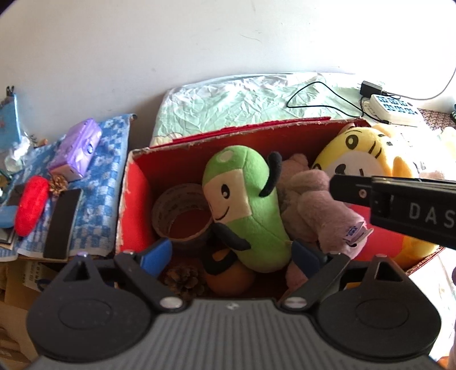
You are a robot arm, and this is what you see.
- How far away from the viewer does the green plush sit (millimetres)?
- About 194 mm.
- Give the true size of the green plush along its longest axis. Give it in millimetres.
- About 124 mm.
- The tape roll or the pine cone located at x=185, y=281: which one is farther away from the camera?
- The tape roll.
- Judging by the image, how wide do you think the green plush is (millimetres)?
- About 66 mm.
